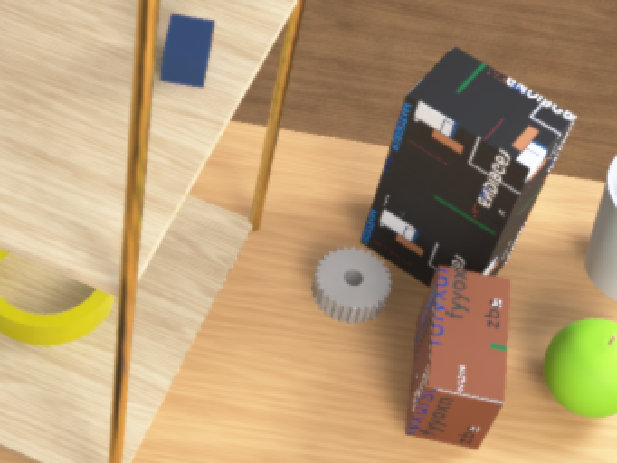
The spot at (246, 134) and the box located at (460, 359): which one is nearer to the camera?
box located at (460, 359)
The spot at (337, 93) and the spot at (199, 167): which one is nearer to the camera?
spot at (199, 167)
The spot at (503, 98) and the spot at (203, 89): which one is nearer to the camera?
spot at (203, 89)
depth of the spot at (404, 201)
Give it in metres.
0.91
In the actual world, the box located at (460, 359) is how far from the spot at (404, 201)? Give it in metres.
0.12
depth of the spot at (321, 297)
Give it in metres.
0.92
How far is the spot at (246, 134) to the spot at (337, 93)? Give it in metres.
1.00
